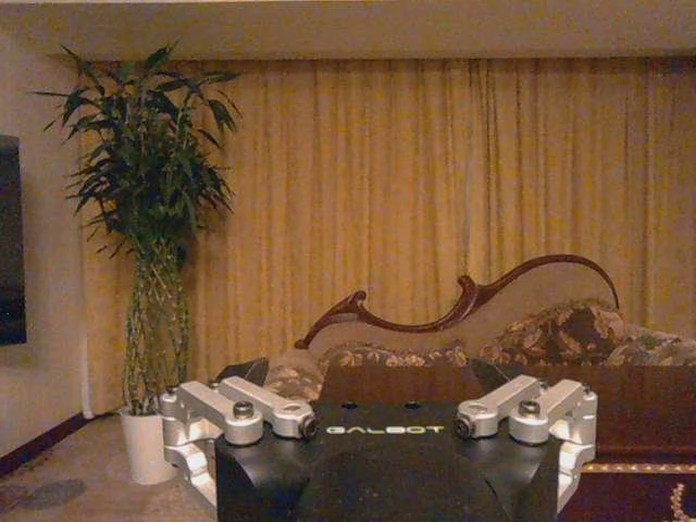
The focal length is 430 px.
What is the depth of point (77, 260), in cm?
271.9
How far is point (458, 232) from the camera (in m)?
2.759
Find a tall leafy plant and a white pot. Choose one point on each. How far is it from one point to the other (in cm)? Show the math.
Tall leafy plant: at (150, 184), depth ≈ 200.2 cm
White pot: at (150, 468), depth ≈ 203.8 cm
Difference across the image ≈ 135.8 cm
Depth difference = 203.8 - 200.2 = 3.6 cm
Straight-line distance = √(difference across the image² + depth difference²) = √(135.8² + 3.6²) = 135.8 cm
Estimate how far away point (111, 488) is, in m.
2.001
